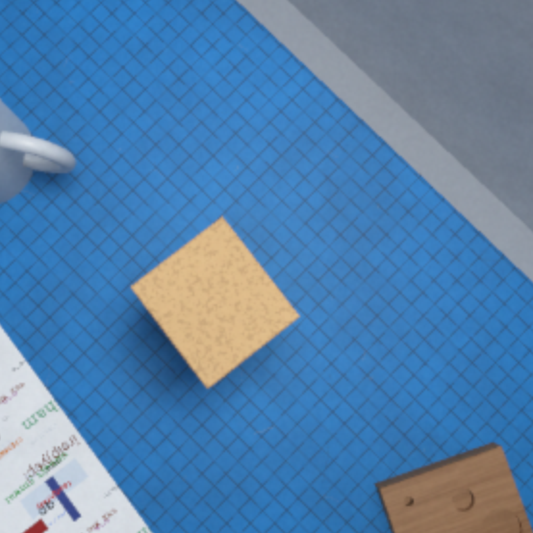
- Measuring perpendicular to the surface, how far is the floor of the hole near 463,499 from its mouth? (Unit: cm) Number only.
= 0.6
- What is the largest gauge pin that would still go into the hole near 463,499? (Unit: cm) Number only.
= 1.4
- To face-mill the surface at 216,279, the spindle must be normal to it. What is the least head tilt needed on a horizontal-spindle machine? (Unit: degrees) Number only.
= 90
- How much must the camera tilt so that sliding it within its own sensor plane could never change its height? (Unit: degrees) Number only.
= 5
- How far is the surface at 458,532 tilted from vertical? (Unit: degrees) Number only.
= 90
